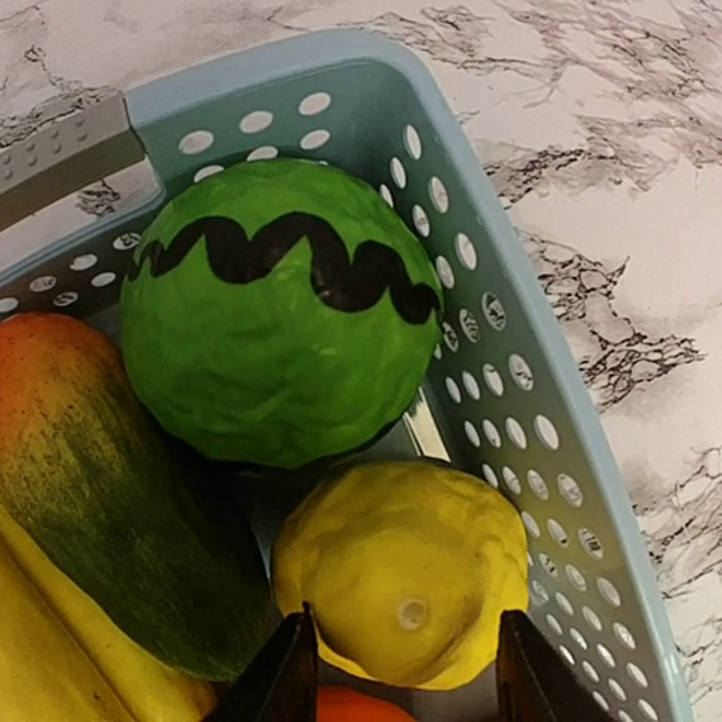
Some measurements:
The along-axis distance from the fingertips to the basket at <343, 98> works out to 6.5 centimeters.
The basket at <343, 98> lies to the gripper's left.
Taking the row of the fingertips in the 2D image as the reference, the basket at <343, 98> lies above it.
